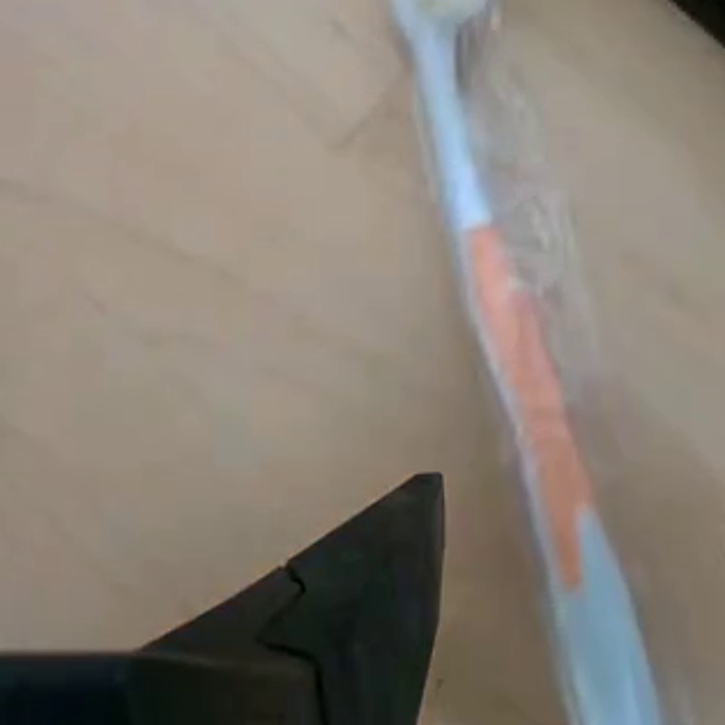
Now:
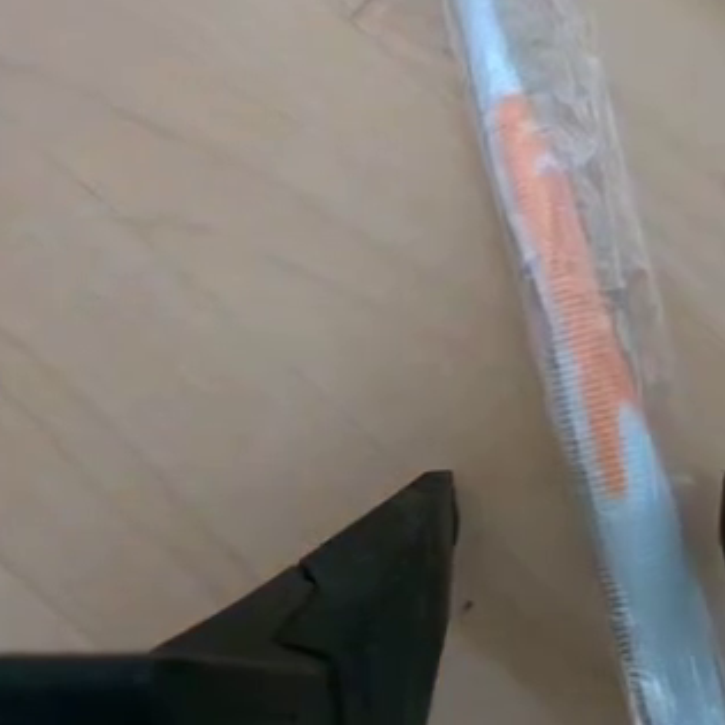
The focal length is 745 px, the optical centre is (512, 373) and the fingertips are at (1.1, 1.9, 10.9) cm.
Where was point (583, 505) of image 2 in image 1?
[542, 591]
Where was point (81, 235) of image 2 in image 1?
[93, 351]
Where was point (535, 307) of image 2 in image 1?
[501, 413]
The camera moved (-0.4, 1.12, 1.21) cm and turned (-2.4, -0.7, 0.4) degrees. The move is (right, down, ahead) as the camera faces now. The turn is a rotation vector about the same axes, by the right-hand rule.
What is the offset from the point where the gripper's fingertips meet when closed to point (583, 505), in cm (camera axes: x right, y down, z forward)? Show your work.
In image 1: (542, 591)
Lens distortion: small
With the camera's turn undone = (542, 591) rotated by (2.4, 0.7, -0.4) degrees = (552, 557)
Parallax in y = 557 - 505 = 52 px
Pixels from centre = 557 - 373 = 184 px
Depth = (focal length · move down - pixels from centre · move ahead) / parallax = (745 · 1.12 - 184 · 1.21) / 52 = (834.4 - 222.64) / 52 = 611.76 / 52 = 11.8 cm
Right of the camera = (x - centre x) · depth / focal length = (583 - 512) · 11.8 / 745 = 1.1 cm
Down from the camera = (y - centre y) · depth / focal length = (505 - 373) · 11.8 / 745 = 2.1 cm
From the fingertips = (right, down, depth) - fingertips = (1.1, 2.1, 11.8) - (1.1, 1.9, 10.9) = (0.0, 0.2, 0.9) cm
Between the fingers? maybe
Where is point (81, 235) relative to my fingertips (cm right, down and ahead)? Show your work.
In image 1: (93, 351)
Lens distortion: small
With the camera's turn undone = (93, 351) rotated by (2.4, 0.7, -0.4) degrees = (104, 323)
Parallax in y = 323 - 235 = 88 px
Pixels from centre = 323 - 373 = -50 px
Depth = (focal length · move down - pixels from centre · move ahead) / parallax = (745 · 1.12 - (-50) · 1.21) / 88 = (834.4 - (-60.5)) / 88 = 894.9 / 88 = 10.2 cm
Right of the camera = (x - centre x) · depth / focal length = (81 - 512) · 10.2 / 745 = -5.9 cm
Down from the camera = (y - centre y) · depth / focal length = (235 - 373) · 10.2 / 745 = -1.9 cm
From the fingertips = (right, down, depth) - fingertips = (-5.9, -1.9, 10.2) - (1.1, 1.9, 10.9) = (-7.0, -3.8, -0.7) cm
Between the fingers? no
